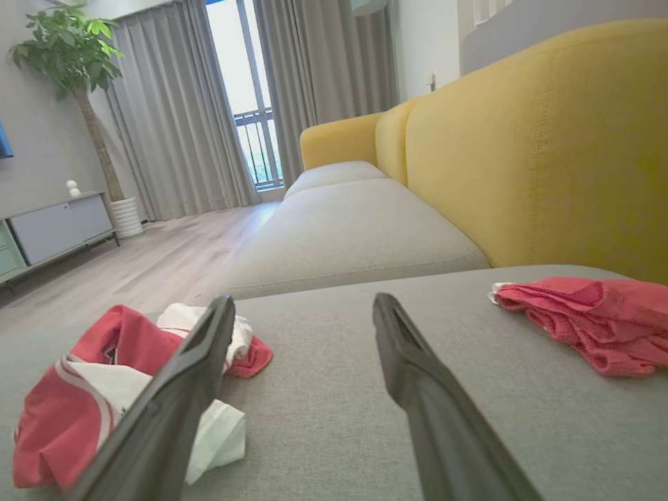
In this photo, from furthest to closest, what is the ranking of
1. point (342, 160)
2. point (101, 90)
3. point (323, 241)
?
point (101, 90) > point (342, 160) > point (323, 241)

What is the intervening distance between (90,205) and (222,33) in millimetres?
2242

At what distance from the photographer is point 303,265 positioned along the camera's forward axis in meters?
0.69

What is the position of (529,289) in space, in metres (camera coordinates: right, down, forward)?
(0.187, 0.038, 0.343)

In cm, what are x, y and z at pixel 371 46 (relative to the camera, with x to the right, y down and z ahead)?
(35.1, -194.4, 345.1)

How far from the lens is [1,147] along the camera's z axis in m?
2.20

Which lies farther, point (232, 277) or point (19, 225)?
point (19, 225)

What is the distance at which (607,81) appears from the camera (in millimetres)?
527

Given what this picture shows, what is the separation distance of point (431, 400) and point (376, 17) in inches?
157.45

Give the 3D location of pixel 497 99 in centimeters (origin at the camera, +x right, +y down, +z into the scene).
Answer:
(29.2, -27.2, 66.6)

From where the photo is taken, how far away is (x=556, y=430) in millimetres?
231

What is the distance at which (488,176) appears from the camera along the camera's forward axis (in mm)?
709

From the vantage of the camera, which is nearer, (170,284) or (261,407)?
(261,407)

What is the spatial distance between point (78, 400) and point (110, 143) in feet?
13.60

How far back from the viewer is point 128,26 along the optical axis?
3407mm

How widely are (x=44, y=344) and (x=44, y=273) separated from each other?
268.2 centimetres

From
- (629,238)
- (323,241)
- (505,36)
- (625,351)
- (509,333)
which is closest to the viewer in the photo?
(625,351)

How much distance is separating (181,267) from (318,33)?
8.869 feet

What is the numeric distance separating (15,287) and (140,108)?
2.33m

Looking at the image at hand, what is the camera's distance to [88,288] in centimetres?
190.2

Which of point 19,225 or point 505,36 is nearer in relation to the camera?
point 505,36

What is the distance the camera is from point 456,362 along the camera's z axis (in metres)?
0.30

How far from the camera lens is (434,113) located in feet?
3.66
